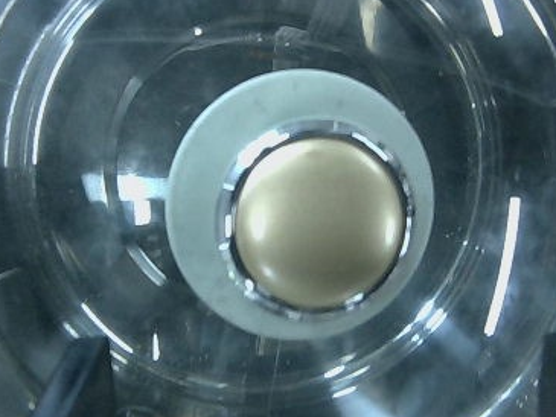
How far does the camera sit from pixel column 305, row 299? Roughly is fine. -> about 154 millimeters
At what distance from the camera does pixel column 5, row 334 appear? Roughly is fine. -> about 231 millimeters
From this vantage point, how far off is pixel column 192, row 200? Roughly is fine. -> about 172 millimeters
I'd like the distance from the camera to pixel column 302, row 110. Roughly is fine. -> about 166 millimeters
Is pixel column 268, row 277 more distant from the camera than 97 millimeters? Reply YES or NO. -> YES
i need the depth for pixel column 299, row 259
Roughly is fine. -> about 152 millimeters
